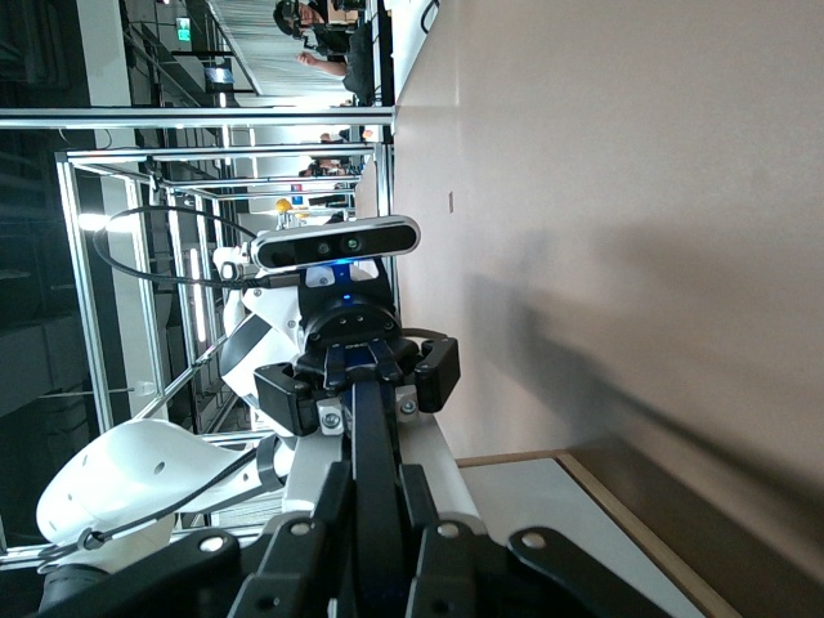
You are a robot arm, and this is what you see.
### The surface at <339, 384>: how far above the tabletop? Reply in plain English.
It's 16.6 cm up.

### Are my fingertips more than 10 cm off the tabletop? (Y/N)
Y

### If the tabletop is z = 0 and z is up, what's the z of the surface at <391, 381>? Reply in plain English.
Its height is 14.2 cm.

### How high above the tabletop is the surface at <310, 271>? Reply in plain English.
It's 18.0 cm up.

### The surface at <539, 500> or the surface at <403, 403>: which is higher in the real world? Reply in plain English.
It's the surface at <403, 403>.

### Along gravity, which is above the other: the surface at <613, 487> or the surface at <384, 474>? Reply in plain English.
It's the surface at <384, 474>.

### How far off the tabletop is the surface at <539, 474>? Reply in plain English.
Its height is 3.1 cm.

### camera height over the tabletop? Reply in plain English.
It's 15.9 cm up.

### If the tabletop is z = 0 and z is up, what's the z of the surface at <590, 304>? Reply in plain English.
Its height is 0.0 cm.

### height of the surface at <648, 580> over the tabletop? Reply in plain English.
Its height is 1.7 cm.

